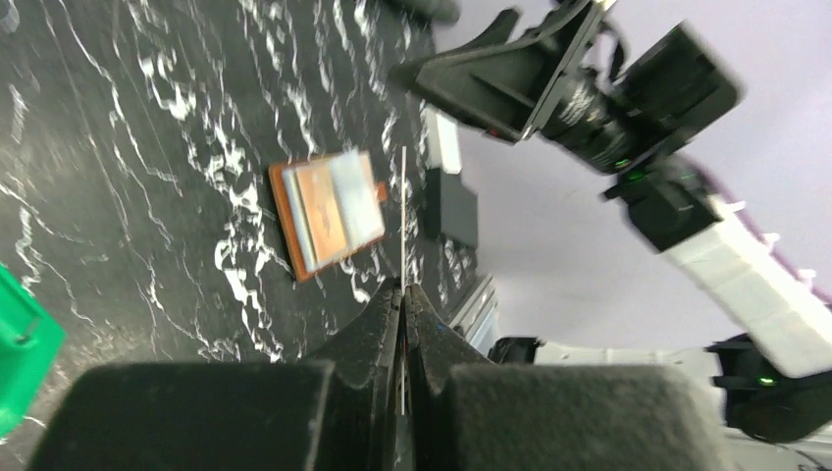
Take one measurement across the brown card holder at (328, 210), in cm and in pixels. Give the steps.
Actual size ≈ 10.1 cm
Opposite edges: (316, 158), (343, 258)
Apparent size = √((343 − 316)² + (258 − 158)²) = 104 px
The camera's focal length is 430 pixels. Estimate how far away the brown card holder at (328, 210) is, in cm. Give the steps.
Depth = focal length × actual size / apparent size = 430 × 10.1 / 104 = 41.8 cm
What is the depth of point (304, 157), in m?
0.408
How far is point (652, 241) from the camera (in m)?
0.358
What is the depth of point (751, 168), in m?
0.614
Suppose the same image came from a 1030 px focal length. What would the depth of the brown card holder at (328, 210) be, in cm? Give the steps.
Depth = focal length × actual size / apparent size = 1030 × 10.1 / 104 = 100.0 cm
